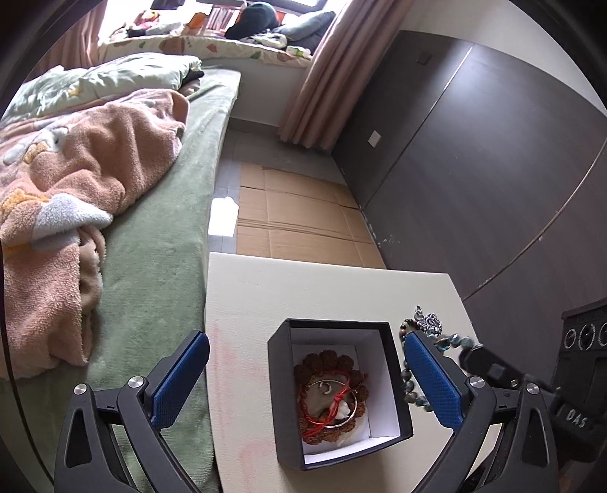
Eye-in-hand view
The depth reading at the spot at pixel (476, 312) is sixty-two centimetres.
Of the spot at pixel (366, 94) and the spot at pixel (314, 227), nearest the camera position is the spot at pixel (314, 227).
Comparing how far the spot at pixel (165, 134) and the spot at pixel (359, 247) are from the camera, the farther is the spot at pixel (359, 247).
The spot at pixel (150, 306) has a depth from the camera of eighteen centimetres.
